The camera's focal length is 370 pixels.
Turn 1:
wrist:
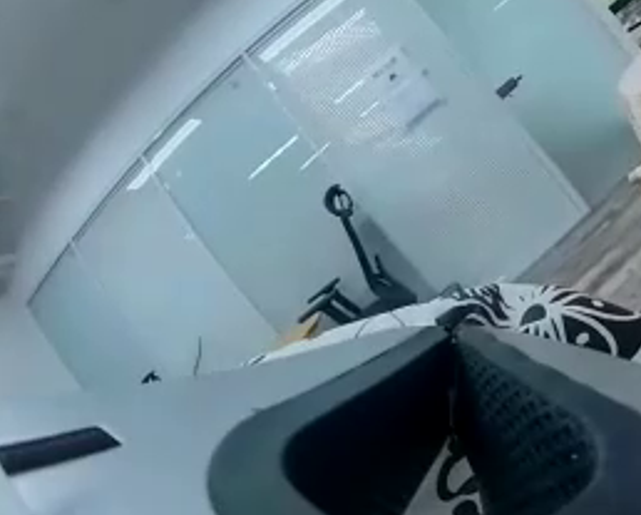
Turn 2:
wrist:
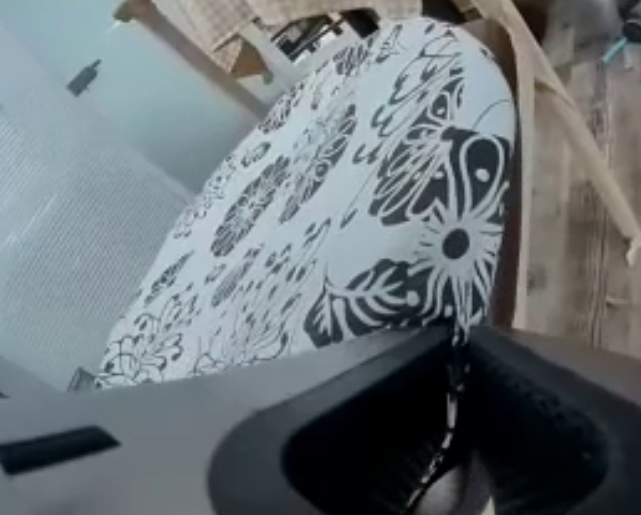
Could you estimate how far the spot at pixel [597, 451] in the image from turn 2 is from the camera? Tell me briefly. 0.06 metres, roughly.
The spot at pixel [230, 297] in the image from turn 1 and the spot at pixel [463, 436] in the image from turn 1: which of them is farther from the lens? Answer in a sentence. The spot at pixel [230, 297] in the image from turn 1 is deeper.
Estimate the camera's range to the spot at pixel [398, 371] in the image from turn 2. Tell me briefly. Roughly 0.09 metres from the viewpoint.
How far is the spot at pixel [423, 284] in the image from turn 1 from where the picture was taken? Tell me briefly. 2.55 metres or so.
